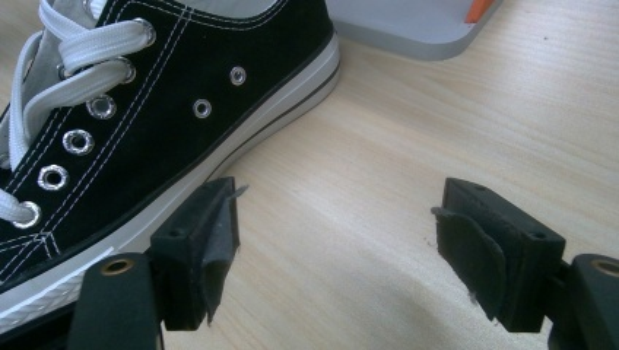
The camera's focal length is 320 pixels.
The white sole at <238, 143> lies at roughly 6.6 inches from the camera.
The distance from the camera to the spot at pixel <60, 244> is 4.8 inches.
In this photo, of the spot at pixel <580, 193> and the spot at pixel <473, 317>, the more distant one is the spot at pixel <580, 193>.
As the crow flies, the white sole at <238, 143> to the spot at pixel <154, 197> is 2.0 inches.
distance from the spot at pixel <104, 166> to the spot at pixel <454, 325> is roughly 6.0 inches
